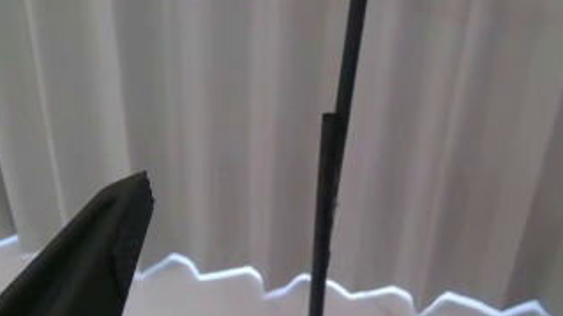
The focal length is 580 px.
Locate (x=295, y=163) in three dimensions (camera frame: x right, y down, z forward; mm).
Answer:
(42, 17, 1504)

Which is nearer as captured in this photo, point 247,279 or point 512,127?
point 512,127

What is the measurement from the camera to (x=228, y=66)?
1421 millimetres

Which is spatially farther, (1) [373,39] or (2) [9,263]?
(2) [9,263]

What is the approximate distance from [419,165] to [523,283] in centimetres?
46.9

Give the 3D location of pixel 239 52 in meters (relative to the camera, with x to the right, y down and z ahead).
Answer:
(-0.096, -0.250, 1.406)

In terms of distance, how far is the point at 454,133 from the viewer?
1.377 m

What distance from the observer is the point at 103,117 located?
1517 mm

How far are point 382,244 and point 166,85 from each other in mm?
713

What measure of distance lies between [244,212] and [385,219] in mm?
393

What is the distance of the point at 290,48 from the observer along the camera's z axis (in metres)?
1.370

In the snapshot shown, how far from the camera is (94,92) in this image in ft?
4.884

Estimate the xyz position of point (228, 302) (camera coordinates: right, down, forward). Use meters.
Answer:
(-0.143, 0.403, 1.577)

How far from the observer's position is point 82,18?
1.400 m

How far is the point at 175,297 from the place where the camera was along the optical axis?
62.36 inches

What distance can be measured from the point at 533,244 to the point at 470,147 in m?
0.339

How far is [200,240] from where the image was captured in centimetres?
166.6

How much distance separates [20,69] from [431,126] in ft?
3.334

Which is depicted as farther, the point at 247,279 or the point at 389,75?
the point at 247,279

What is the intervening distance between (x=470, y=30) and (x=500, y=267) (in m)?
0.656

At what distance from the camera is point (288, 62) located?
1.385 metres
